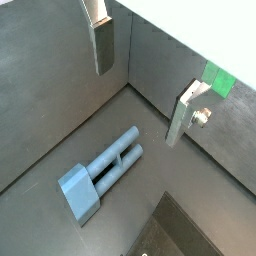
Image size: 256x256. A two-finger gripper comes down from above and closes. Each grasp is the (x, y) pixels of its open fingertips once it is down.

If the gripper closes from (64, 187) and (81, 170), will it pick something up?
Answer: No

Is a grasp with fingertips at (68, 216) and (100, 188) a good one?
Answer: Yes

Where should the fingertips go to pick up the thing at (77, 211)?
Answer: [[62, 206], [95, 175]]

